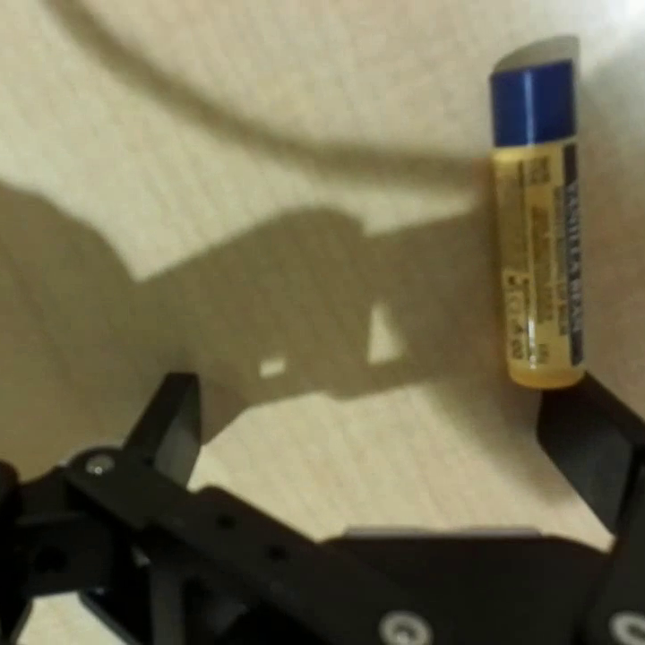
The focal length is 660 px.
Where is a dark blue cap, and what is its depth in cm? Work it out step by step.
Location: (531, 90)
Edge pixels: (531, 67), (536, 143)
Apparent span = sqrt((536 - 531)^2 + (143 - 67)^2) = 76 px
Real span ≈ 1.4 cm
Distance = focal length * real span / apparent span = 660 * 1.4 / 76 = 12.2 cm
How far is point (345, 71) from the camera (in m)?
0.134
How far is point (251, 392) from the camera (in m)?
0.153
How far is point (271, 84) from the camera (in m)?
0.134
